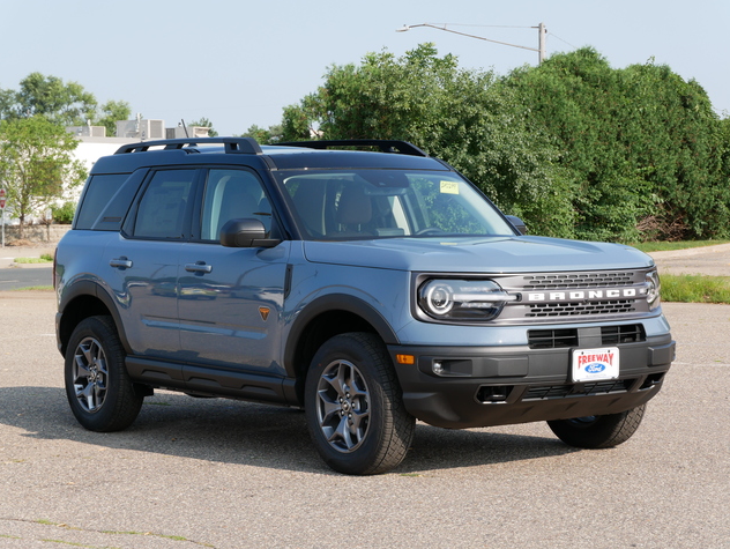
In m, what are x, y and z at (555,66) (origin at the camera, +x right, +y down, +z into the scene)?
(6.84, -7.49, 42.66)

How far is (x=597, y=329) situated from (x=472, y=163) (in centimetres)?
2704

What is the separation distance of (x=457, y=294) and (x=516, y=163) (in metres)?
28.0

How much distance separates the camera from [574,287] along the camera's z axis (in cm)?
647

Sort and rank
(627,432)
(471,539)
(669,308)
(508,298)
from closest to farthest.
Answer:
(471,539)
(508,298)
(627,432)
(669,308)

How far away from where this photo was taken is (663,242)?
43.5m

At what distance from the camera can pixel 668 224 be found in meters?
45.0

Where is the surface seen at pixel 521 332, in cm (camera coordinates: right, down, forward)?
(83, 30, 625)

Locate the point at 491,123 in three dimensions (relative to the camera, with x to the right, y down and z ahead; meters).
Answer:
(3.60, -4.31, 33.75)

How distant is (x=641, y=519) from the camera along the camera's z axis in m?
5.57

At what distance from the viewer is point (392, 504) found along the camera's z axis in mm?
5917

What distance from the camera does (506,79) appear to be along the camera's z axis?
3991cm

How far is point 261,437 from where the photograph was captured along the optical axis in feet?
26.7

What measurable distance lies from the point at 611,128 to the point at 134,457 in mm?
36149

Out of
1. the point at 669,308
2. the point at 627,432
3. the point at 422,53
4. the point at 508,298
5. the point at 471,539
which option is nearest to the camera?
the point at 471,539

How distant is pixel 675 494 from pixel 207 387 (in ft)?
9.94

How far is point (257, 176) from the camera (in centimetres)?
751

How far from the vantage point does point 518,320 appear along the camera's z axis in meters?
6.29

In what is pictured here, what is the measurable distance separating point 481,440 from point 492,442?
0.10m

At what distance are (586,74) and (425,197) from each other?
36.2 meters

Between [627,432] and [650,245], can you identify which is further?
[650,245]

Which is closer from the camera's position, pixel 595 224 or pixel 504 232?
pixel 504 232

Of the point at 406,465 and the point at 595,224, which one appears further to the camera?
the point at 595,224
